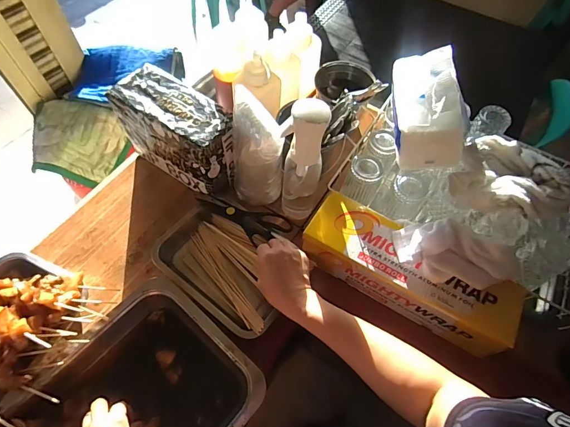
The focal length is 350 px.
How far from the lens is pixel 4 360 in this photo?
530 millimetres

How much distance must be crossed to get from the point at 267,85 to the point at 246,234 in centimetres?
29.6

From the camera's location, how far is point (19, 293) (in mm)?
564

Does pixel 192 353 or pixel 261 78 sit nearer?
pixel 192 353

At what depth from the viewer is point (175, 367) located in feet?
1.891

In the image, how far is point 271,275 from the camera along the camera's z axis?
0.505m

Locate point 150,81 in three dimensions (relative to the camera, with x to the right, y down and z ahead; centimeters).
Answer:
(-26.1, -25.7, 68.1)

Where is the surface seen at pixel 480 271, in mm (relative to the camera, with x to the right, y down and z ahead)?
(310, 92, 549)

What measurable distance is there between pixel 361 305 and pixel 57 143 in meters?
1.088

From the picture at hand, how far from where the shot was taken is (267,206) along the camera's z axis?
75.3 centimetres

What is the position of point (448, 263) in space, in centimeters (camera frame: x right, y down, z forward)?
(26.5, 8.1, 56.2)

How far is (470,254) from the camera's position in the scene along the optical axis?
55.5 cm

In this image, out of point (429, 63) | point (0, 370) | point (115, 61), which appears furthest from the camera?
point (115, 61)

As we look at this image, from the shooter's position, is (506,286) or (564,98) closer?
(506,286)

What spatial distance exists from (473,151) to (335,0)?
1178mm

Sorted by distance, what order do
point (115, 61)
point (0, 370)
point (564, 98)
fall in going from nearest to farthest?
point (0, 370) < point (564, 98) < point (115, 61)

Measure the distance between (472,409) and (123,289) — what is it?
571 mm

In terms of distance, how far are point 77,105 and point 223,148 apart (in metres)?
0.901

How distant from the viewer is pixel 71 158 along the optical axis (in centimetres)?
120.1

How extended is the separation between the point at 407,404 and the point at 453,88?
1.491ft

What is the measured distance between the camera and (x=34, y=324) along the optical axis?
0.536 metres

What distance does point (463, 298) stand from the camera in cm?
54.6
